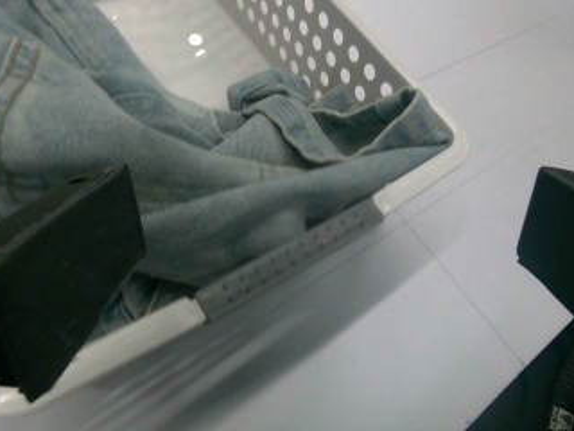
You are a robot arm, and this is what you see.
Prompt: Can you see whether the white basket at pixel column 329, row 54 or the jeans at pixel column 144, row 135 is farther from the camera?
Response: white basket

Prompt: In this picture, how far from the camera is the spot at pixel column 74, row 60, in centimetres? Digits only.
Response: 20.7

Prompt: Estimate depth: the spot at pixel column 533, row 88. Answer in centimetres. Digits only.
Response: 33.1

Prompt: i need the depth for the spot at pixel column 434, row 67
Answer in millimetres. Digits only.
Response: 326

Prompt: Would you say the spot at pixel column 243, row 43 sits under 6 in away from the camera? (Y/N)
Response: N.

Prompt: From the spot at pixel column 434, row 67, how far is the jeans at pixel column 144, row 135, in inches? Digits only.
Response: 11.1

